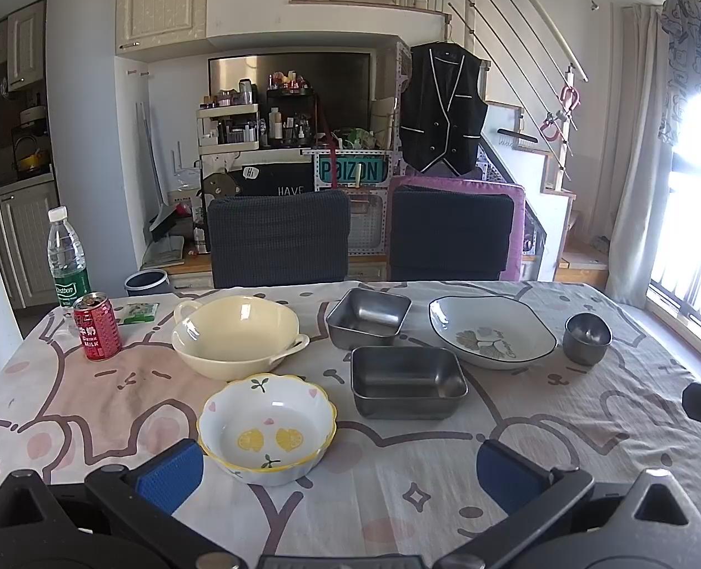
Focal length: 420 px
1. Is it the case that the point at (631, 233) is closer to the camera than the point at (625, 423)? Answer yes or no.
No.
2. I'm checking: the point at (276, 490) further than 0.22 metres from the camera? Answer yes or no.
Yes.
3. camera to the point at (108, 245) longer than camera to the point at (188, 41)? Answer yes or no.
Yes.
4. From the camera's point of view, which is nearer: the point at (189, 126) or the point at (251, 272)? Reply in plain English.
The point at (251, 272) sits closer.
